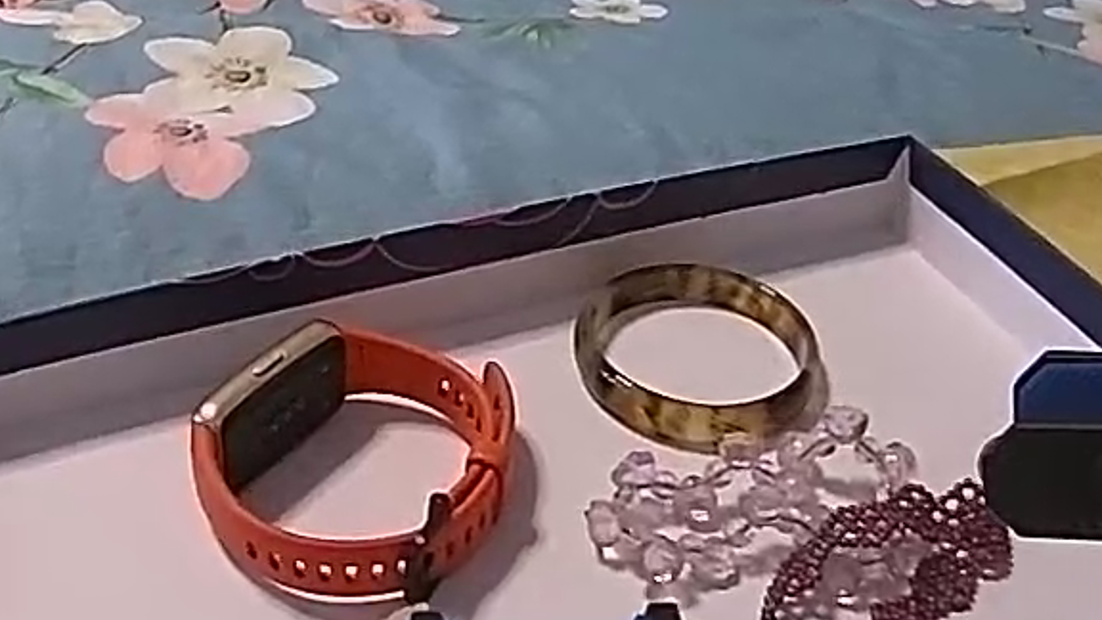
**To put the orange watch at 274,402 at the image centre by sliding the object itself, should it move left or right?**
right

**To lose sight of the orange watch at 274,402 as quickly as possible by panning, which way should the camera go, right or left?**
right

